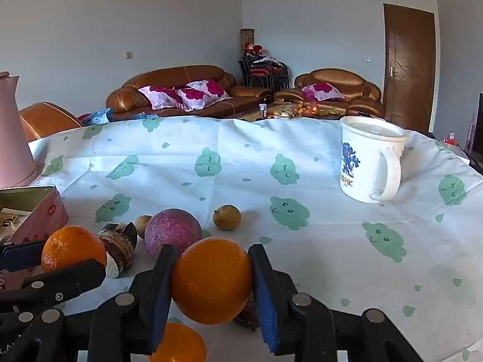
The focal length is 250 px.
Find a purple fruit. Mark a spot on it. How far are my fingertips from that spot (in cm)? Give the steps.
Where the fingertips would meet: pixel (212, 255), depth ≈ 12.9 cm
Purple fruit: pixel (172, 232), depth ≈ 20.0 cm
Ahead = object depth - fingertip depth = 20.0 - 12.9 = 7.1 cm
Right of the fingertips ≈ -3.2 cm
Down from the fingertips ≈ 0.1 cm
Total distance = √(ahead² + right² + down²) = √(7.1² + (-3.2)² + 0.1²) = 7.8 cm
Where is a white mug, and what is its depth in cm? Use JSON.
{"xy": [369, 158], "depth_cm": 25.7}
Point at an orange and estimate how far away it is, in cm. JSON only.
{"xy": [211, 281], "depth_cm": 9.4}
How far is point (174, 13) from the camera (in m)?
2.884
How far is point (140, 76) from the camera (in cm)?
267.4
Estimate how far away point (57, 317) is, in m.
0.062
